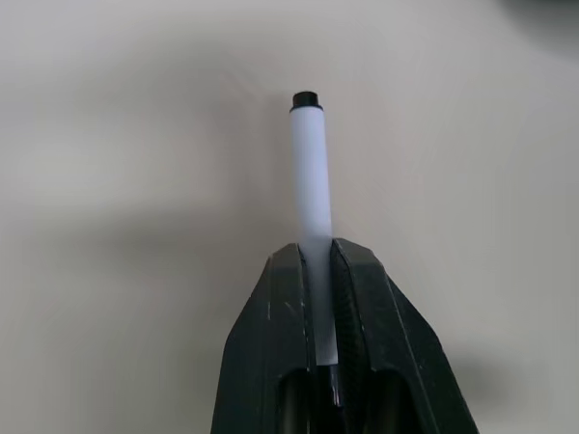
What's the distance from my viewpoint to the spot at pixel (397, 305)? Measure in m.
0.068 m
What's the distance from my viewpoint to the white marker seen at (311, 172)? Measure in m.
0.093 m
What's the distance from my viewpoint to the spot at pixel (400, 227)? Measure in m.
0.110 m
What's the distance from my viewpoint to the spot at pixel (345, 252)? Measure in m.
0.081 m
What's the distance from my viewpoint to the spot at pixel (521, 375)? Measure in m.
0.099 m
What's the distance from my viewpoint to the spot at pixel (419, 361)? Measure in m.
0.060 m
